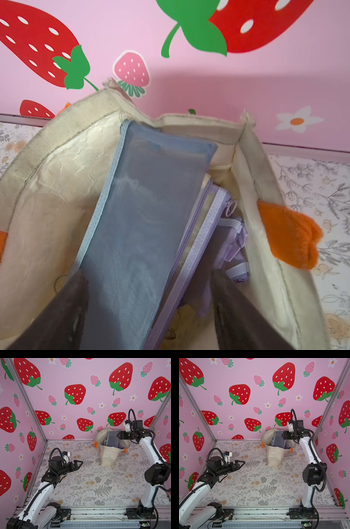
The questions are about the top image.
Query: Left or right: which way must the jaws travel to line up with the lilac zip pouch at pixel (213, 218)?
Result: Right.
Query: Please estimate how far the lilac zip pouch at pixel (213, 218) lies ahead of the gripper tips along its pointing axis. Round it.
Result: 12 cm.
